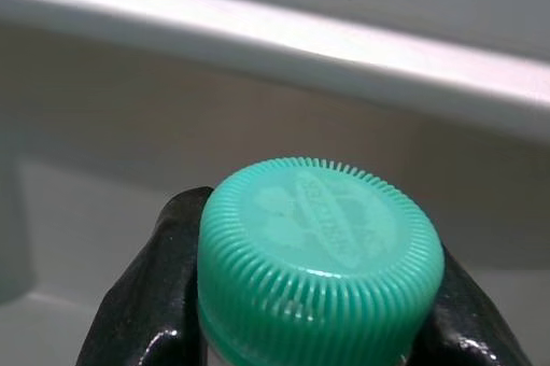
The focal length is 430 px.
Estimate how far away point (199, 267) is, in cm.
6.2
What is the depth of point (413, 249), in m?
0.061
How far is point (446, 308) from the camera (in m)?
0.061
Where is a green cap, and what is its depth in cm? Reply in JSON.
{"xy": [320, 262], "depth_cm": 5.7}
